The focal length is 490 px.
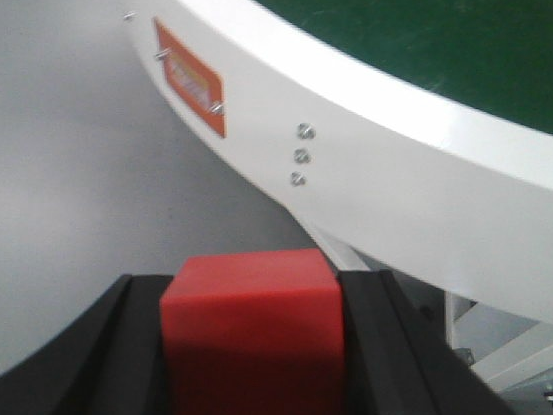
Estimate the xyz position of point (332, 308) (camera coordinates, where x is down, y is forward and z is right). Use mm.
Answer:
(19, 97, 11)

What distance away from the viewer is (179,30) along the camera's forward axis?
1.794 ft

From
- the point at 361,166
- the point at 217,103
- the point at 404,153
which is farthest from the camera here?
the point at 217,103

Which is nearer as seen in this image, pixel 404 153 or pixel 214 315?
pixel 214 315

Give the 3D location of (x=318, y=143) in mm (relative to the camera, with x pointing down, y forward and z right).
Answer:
(-64, 493, 42)

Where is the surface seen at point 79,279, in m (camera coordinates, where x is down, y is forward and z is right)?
(0.165, 1.135, -0.452)

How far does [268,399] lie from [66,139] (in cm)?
139.4

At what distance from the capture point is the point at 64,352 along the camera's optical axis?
0.08 metres

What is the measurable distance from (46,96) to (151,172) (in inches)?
17.23

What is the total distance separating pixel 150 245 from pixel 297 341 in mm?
1135

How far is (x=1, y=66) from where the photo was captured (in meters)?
1.49

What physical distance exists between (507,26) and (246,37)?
30.6 centimetres

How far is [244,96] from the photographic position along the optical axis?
1.712 ft

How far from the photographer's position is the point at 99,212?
4.029 feet

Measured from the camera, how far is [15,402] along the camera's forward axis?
6.7 centimetres

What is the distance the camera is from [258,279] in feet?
0.34

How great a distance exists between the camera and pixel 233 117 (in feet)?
1.87

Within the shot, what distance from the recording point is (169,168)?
4.286 ft

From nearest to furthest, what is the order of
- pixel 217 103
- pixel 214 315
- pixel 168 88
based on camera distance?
pixel 214 315
pixel 217 103
pixel 168 88

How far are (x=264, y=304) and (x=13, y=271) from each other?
1.21 metres

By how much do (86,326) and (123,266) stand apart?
111.8 centimetres

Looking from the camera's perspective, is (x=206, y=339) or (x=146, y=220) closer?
(x=206, y=339)

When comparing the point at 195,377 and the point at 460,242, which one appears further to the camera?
the point at 460,242
